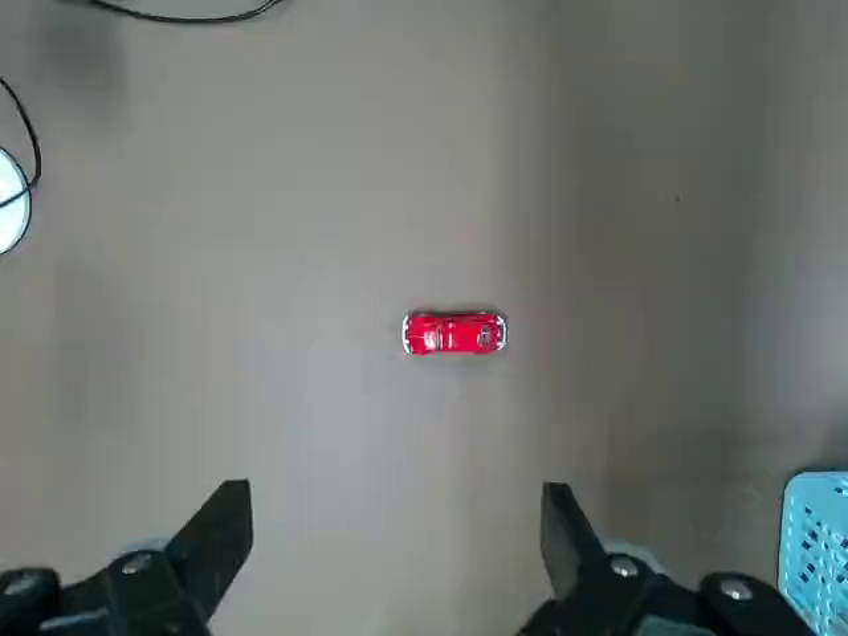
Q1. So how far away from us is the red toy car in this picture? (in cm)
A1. 57.6 centimetres

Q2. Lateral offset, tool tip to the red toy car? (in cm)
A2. 0.7 centimetres to the right

